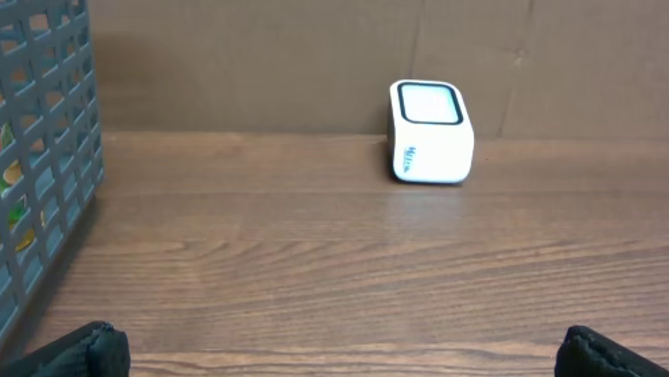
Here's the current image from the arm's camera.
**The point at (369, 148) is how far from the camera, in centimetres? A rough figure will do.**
59 cm

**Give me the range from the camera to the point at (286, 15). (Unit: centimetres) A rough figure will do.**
56 cm

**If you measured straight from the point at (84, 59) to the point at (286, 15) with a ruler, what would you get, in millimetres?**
279 mm

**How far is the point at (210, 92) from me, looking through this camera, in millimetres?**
598 mm

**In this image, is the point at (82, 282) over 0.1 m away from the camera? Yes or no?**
yes

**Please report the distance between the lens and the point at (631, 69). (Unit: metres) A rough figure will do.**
0.62 m

